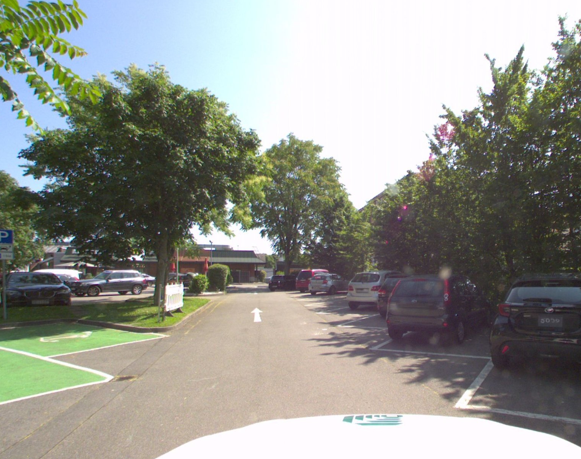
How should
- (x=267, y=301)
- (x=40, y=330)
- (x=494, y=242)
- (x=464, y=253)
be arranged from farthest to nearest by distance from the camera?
(x=267, y=301), (x=464, y=253), (x=40, y=330), (x=494, y=242)

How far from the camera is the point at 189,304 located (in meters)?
16.8

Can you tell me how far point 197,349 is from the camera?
832 centimetres

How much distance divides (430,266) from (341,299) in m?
6.29

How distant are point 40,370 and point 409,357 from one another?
20.9 ft

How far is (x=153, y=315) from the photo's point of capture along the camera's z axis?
13031 millimetres

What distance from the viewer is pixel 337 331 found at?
9487 mm

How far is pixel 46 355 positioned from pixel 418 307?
7.53 meters

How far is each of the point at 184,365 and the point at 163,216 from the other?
9.61m

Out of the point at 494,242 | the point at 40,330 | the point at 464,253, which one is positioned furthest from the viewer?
the point at 464,253

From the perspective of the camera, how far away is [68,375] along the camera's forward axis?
6.61m

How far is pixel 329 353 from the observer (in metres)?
7.07

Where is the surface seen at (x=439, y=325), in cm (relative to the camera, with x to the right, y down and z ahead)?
(298, 186, 680)

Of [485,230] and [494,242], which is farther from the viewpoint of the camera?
[494,242]

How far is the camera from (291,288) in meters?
33.1

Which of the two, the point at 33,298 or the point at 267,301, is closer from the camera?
the point at 33,298

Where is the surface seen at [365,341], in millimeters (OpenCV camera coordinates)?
(1700, 2479, 7957)

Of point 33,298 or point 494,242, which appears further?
point 33,298

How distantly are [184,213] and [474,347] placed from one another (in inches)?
484

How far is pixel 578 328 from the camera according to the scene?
13.7 ft

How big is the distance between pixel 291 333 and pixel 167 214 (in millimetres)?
8504

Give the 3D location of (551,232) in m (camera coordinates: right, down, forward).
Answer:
(7.72, 0.01, 9.69)

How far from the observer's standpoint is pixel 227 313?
50.6 ft
